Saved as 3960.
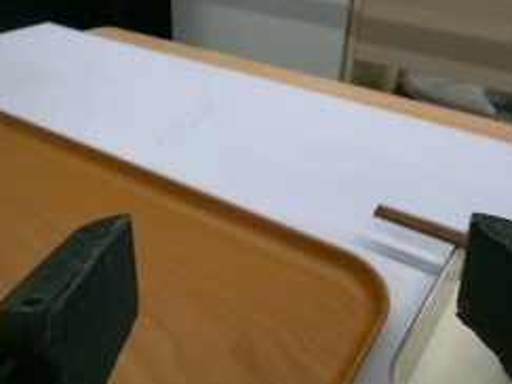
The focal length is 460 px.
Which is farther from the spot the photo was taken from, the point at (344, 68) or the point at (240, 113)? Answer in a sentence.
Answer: Seen from the camera, of the point at (344, 68) and the point at (240, 113) the further one is the point at (344, 68).
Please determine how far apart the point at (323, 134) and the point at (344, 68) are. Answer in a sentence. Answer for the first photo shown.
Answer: Going straight from the point at (323, 134) to the point at (344, 68) covers 119.3 cm.
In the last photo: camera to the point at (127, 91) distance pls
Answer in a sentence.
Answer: The image puts the point at (127, 91) at a depth of 44.7 cm.
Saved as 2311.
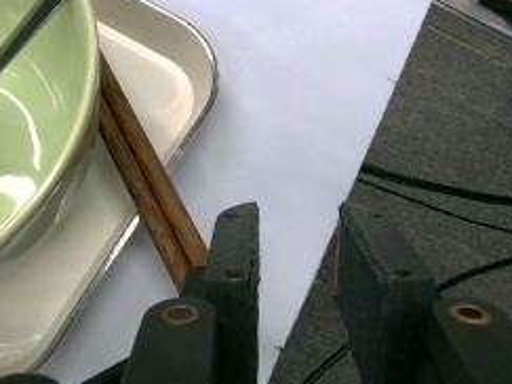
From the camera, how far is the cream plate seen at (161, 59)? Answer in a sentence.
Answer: The distance between the lens and the cream plate seen at (161, 59) is 18.7 cm.
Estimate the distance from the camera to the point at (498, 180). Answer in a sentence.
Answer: Relative to the camera, the point at (498, 180) sits at a depth of 92.6 cm.
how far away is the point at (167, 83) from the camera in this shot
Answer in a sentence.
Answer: From the lens, the point at (167, 83) is about 18.4 cm away.
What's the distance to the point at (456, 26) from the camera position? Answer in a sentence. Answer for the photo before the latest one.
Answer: The camera is separated from the point at (456, 26) by 128.1 cm.
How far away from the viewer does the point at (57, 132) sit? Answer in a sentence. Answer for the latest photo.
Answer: From the lens, the point at (57, 132) is about 15.1 cm away.
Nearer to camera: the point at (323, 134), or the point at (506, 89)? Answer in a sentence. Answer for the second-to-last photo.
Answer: When the point at (323, 134) and the point at (506, 89) are compared by distance to the camera, the closer is the point at (323, 134).
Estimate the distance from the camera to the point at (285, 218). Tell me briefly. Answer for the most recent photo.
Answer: The point at (285, 218) is at a depth of 17.4 cm.
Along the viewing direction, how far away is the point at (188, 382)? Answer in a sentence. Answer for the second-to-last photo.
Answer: In camera coordinates, the point at (188, 382) has a depth of 18.2 cm.
